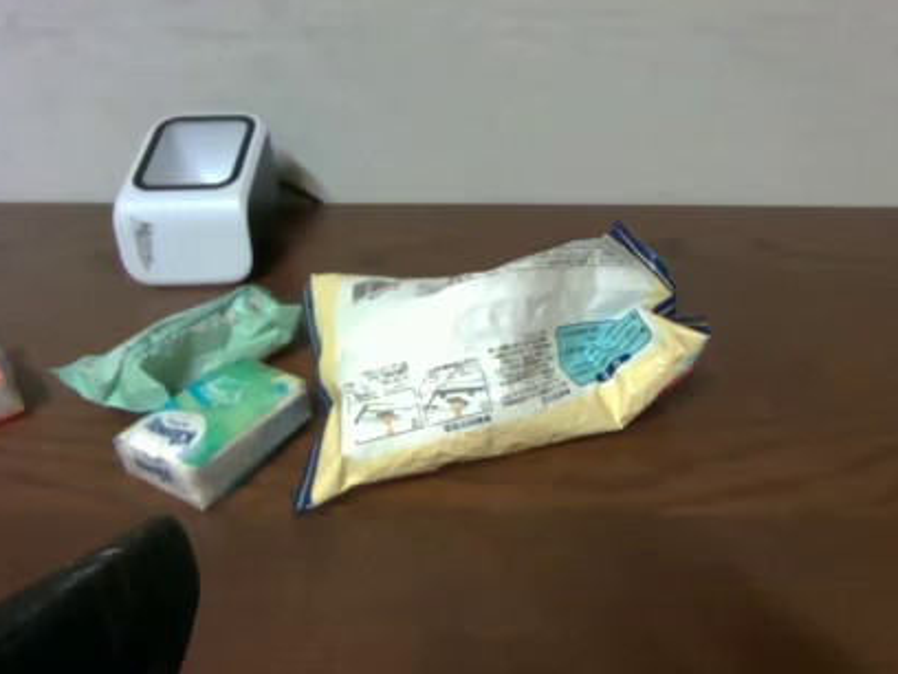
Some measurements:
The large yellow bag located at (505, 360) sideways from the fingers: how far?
2 cm to the left.
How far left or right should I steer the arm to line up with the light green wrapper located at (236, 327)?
17 cm to the left.
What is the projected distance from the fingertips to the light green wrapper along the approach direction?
28 cm.
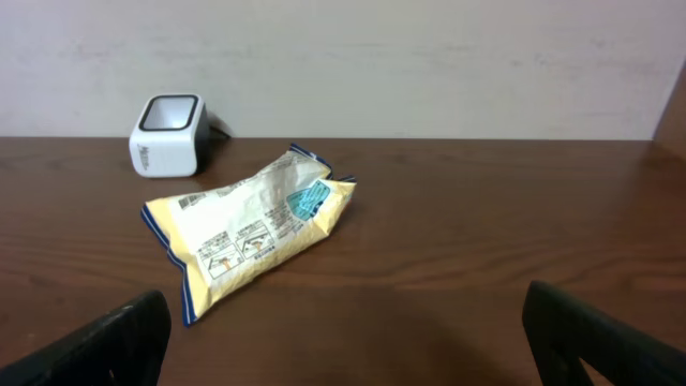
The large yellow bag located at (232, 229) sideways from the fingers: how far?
10 cm to the left.
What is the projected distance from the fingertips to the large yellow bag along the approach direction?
20 cm.
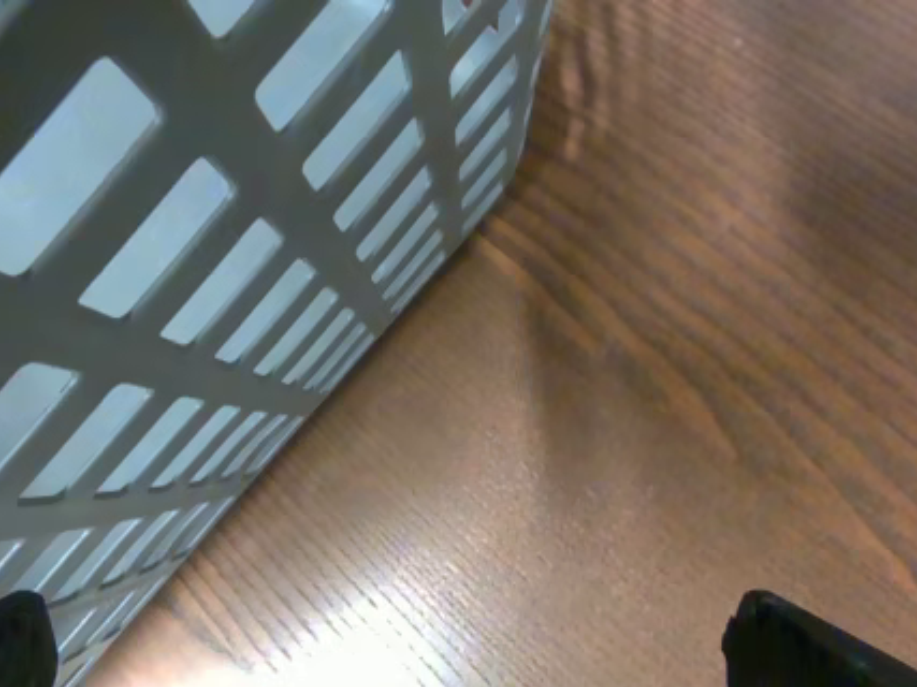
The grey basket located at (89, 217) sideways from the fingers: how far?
3 cm to the left.
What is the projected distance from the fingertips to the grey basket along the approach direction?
1 cm.
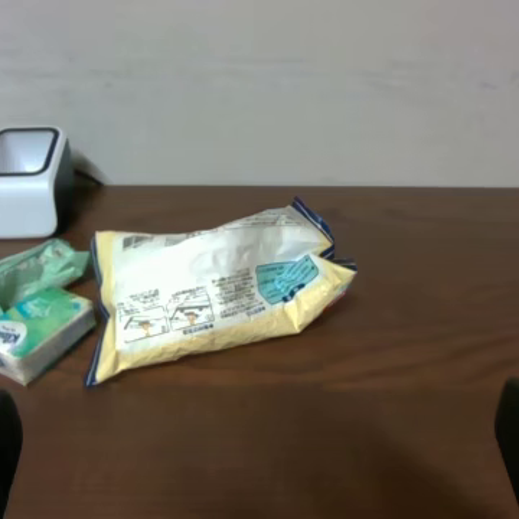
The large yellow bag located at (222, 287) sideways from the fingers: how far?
2 cm to the left.
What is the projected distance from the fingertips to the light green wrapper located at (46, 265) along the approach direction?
28 cm.
